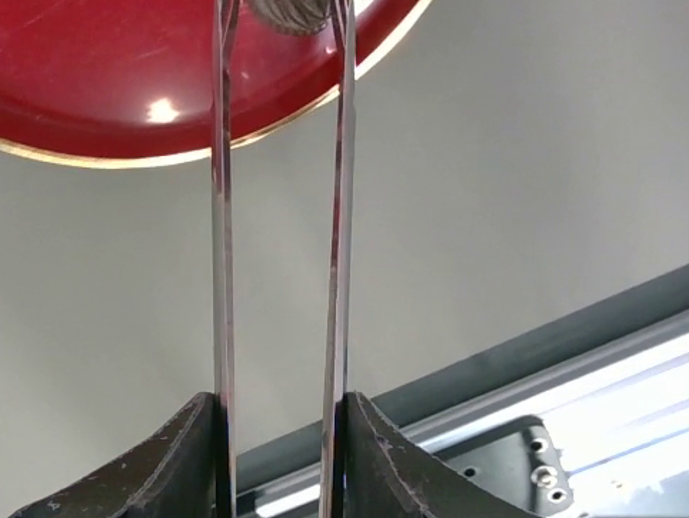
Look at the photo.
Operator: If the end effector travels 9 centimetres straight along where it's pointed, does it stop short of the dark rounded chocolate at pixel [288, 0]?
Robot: Yes
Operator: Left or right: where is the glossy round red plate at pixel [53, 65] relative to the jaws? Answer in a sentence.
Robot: Horizontally, the glossy round red plate at pixel [53, 65] is offset from the gripper to the left.
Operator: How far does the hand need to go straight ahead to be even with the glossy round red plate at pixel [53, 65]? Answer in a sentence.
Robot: The along-axis distance from the fingertips to the glossy round red plate at pixel [53, 65] works out to 15.3 centimetres.
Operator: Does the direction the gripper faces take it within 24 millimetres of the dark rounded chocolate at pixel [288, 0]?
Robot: No
